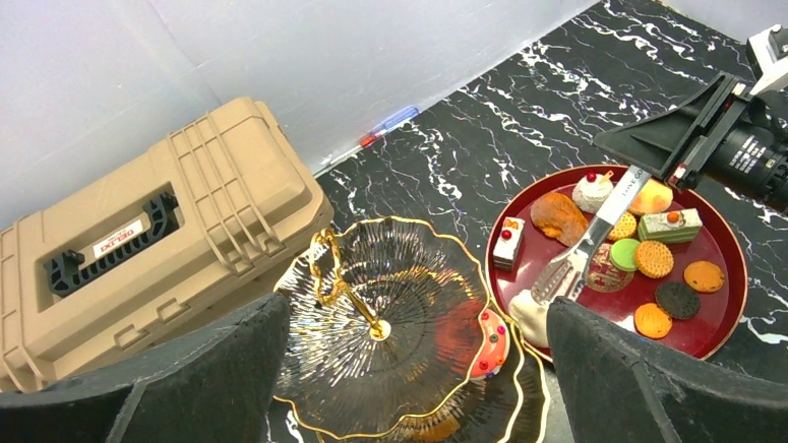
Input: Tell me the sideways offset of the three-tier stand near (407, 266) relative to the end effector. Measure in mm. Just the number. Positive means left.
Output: +10
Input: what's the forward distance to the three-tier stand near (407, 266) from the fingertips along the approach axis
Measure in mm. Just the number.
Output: 123
